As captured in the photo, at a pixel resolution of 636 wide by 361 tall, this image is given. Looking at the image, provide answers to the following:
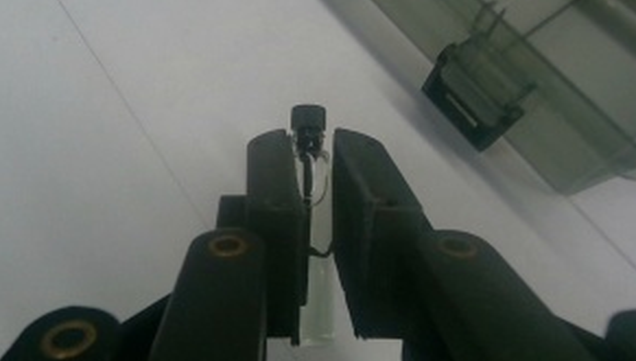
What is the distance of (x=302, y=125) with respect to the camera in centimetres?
9.2

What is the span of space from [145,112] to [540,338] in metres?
0.137

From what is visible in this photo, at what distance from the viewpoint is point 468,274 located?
6.7 cm

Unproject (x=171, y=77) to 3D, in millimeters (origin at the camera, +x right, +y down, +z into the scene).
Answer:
(-51, -36, 161)

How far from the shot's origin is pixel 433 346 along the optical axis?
0.066 meters

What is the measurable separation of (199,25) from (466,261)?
0.134m

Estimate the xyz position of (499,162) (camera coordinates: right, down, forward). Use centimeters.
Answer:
(5.5, -0.6, 15.3)

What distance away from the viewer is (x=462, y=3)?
0.123m

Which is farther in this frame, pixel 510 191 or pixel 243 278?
pixel 510 191

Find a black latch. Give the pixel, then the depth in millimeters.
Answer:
[470, 99], 134 millimeters

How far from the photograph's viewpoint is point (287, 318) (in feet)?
0.263

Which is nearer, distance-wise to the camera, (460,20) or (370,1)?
(460,20)

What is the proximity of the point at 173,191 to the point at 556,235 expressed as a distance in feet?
0.381

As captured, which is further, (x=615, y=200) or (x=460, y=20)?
(x=615, y=200)

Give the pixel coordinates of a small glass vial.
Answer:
(315, 300)

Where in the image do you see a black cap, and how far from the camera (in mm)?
[309, 121], 92 mm

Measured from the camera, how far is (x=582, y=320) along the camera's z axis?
14.2 cm

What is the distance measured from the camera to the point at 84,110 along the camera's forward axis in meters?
0.157

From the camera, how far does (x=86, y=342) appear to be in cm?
5.5
